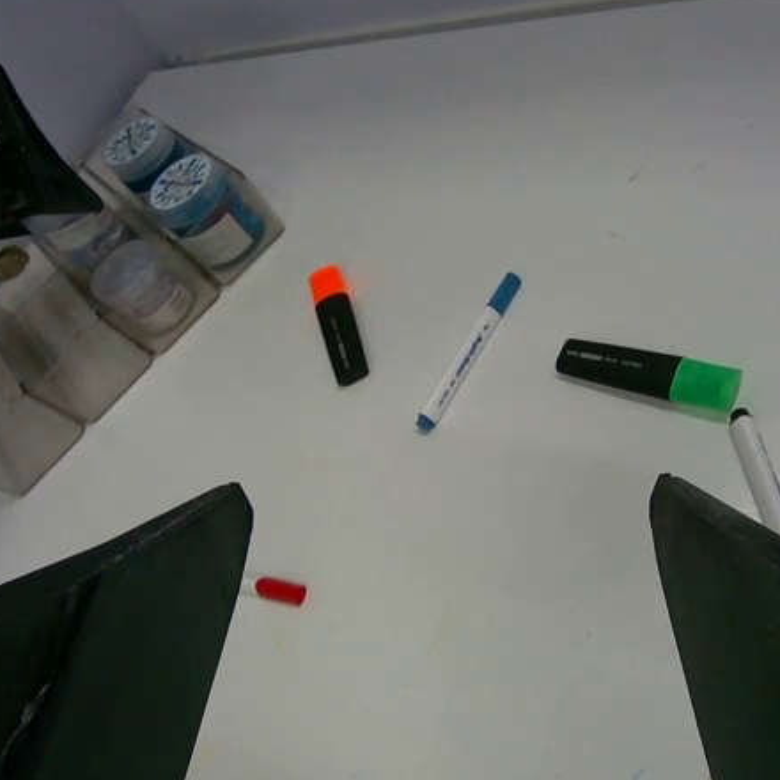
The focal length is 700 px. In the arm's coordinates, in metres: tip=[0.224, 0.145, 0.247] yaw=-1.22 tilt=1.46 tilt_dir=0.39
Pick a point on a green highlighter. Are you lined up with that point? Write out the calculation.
Green highlighter: pixel (672, 378)
Spot straight below the gripper: (636, 694)
Error right in the image ≈ 0.045 m
Error up in the image ≈ 0.153 m
Image right, in the arm's axes = (cos(yaw), sin(yaw)) = (cos(-1.22), sin(-1.22)) = (0.344, -0.939)
Image up, in the arm's axes = (-sin(yaw), cos(yaw)) = (0.939, 0.344)
Move = error right · image right + error up · image up = 0.045 · (0.344, -0.939) + 0.153 · (0.939, 0.344) = (0.159, 0.010) m
Target = tip + move = (0.224, 0.145) + (0.159, 0.010) = (0.383, 0.155) m
Distance to move = √(0.159² + 0.010²) = 0.159 m
Lined up (within 0.02 m)? 0.159 ≥ 0.02, so no
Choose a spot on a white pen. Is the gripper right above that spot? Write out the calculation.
White pen: pixel (456, 374)
Spot straight below the gripper: (636, 694)
Error right in the image ≈ -0.085 m
Error up in the image ≈ 0.196 m
Image right, in the arm's axes = (cos(yaw), sin(yaw)) = (cos(-1.22), sin(-1.22)) = (0.344, -0.939)
Image up, in the arm's axes = (-sin(yaw), cos(yaw)) = (0.939, 0.344)
Move = error right · image right + error up · image up = -0.085 · (0.344, -0.939) + 0.196 · (0.939, 0.344) = (0.155, 0.147) m
Target = tip + move = (0.224, 0.145) + (0.155, 0.147) = (0.379, 0.292) m
Distance to move = √(0.155² + 0.147²) = 0.214 m
Lined up (within 0.02 m)? 0.214 ≥ 0.02, so no
